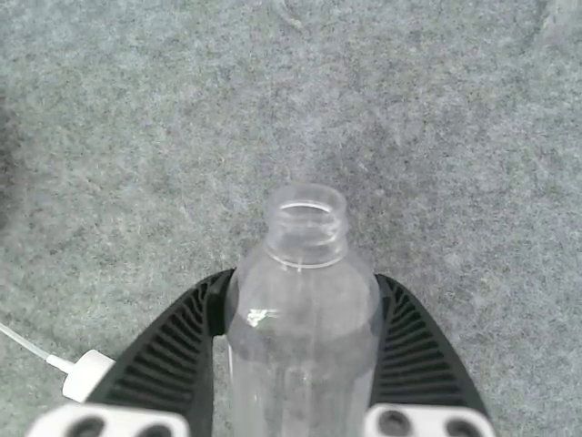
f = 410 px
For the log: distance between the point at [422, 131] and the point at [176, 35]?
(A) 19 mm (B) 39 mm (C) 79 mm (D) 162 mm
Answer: D
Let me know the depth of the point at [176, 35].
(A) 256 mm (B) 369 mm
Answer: A
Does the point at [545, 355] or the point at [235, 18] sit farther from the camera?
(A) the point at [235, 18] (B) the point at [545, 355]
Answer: A
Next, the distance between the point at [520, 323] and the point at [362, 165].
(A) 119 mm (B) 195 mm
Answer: A
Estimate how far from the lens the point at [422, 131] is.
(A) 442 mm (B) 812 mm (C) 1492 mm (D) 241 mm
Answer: D
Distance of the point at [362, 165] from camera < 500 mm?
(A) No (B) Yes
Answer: B
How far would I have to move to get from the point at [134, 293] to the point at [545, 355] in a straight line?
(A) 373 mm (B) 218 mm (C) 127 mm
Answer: B
